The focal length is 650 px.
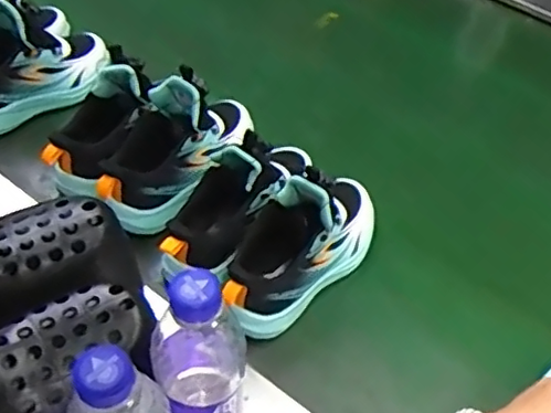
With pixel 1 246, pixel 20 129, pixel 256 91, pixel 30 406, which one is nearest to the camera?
pixel 30 406

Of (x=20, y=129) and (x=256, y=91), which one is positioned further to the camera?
(x=256, y=91)

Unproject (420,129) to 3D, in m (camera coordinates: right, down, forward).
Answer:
(0.204, -0.108, 0.906)

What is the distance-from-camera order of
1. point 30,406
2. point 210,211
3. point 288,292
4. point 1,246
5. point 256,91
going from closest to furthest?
1. point 30,406
2. point 1,246
3. point 288,292
4. point 210,211
5. point 256,91

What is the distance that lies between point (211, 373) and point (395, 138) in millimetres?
494

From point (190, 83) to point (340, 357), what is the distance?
1.041 feet

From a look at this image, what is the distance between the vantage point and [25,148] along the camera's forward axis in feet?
2.644

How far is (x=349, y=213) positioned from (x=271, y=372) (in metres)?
0.180

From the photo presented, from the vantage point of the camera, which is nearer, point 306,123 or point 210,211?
point 210,211

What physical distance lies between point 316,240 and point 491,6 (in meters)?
0.741

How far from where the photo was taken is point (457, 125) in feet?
3.004

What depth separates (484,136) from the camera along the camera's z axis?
915 mm

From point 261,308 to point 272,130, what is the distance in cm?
34.3

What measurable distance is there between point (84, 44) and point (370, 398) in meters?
0.560

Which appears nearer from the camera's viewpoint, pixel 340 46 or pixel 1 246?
pixel 1 246

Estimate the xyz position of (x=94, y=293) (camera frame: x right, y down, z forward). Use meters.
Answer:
(-0.132, 0.063, 0.475)

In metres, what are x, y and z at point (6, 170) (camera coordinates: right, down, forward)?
(-0.310, -0.041, 0.752)

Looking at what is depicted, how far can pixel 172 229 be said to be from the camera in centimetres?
59.6

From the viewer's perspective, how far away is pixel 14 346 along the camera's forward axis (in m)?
0.447

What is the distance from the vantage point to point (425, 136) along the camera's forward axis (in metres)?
0.905

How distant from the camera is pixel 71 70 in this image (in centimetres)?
80.4

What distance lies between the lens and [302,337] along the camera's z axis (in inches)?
25.73

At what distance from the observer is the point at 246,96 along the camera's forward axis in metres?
0.887
